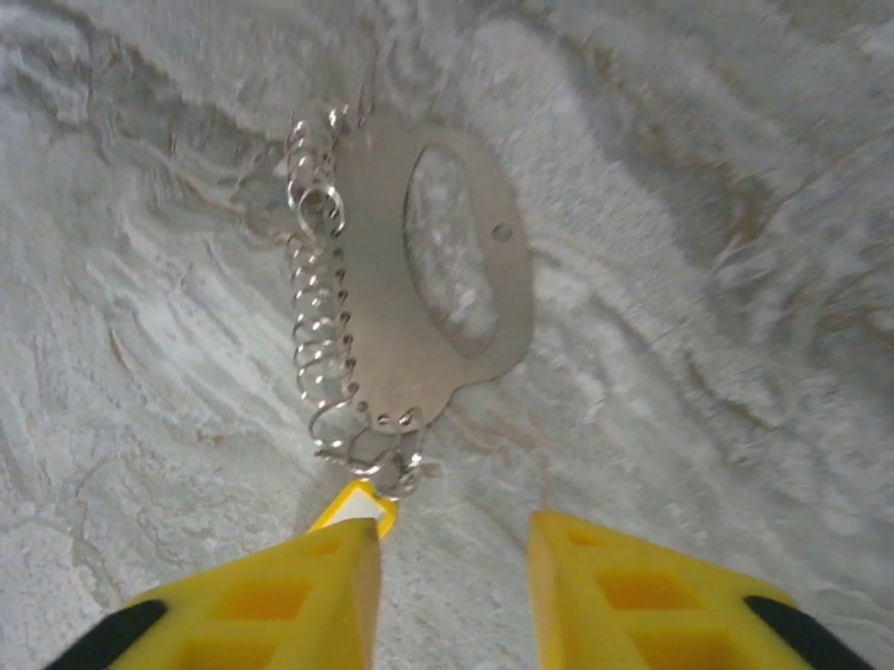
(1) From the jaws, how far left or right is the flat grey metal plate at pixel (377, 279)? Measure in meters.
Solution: Left by 0.030 m
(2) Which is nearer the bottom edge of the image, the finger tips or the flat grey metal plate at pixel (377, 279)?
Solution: The finger tips
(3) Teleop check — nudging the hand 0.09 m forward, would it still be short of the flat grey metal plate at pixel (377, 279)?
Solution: Yes
